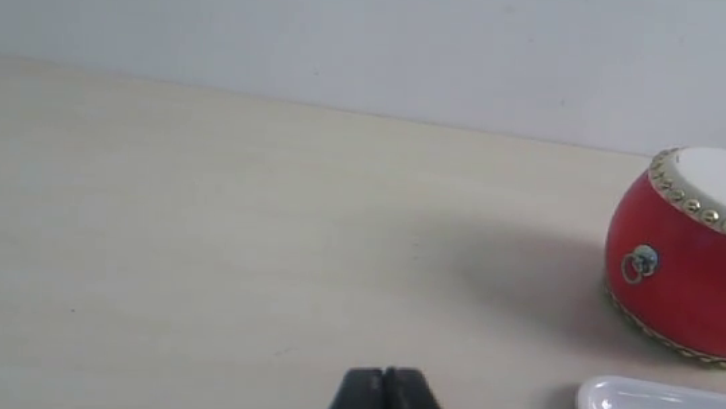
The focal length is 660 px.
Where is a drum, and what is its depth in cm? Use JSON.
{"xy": [710, 256], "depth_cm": 40.3}
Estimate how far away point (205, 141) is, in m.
0.587
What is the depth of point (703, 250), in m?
0.405
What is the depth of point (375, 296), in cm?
44.2
